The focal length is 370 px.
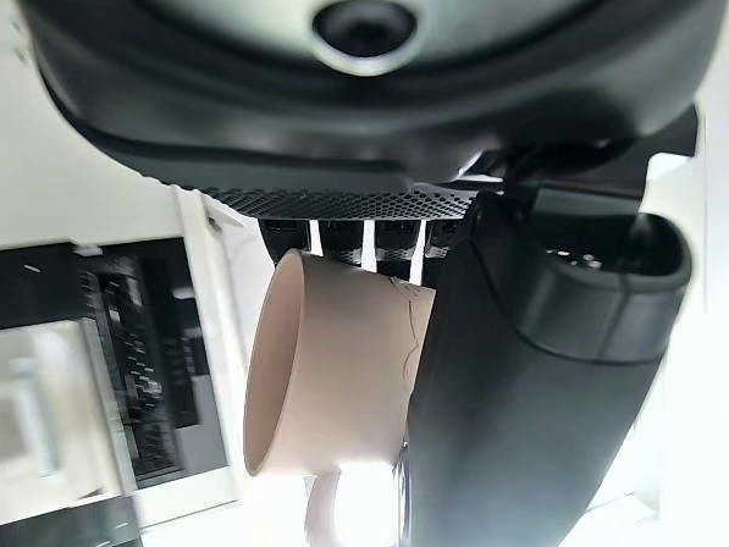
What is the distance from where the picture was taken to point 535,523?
76mm

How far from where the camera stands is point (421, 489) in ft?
0.284

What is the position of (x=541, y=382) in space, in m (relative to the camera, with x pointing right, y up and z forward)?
(0.030, -0.019, 0.061)

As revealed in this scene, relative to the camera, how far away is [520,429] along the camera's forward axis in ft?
0.218

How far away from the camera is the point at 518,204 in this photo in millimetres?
61

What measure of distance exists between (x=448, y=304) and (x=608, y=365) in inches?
1.14

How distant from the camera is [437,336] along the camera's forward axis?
0.078m

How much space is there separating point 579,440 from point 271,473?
0.085m

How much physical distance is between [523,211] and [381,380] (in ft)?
0.219

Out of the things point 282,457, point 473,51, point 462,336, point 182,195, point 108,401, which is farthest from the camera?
point 182,195

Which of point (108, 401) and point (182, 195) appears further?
point (182, 195)

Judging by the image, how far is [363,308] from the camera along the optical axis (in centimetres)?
11.2

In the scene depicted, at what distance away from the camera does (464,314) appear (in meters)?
0.069

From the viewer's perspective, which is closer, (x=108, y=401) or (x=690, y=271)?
(x=690, y=271)

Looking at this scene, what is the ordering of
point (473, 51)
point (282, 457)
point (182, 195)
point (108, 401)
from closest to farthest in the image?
point (473, 51), point (282, 457), point (108, 401), point (182, 195)

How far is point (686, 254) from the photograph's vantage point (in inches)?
2.19

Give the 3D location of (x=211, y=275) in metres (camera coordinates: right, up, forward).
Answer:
(-0.351, -0.005, 0.864)

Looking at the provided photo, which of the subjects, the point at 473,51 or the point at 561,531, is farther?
the point at 561,531

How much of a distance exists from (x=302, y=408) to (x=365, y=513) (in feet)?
0.131

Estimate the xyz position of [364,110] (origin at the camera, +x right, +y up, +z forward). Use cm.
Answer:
(0.0, 2.2, 5.0)

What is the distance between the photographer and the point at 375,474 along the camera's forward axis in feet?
0.359

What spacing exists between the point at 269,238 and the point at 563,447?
0.398 feet

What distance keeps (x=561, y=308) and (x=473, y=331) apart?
1.7 cm
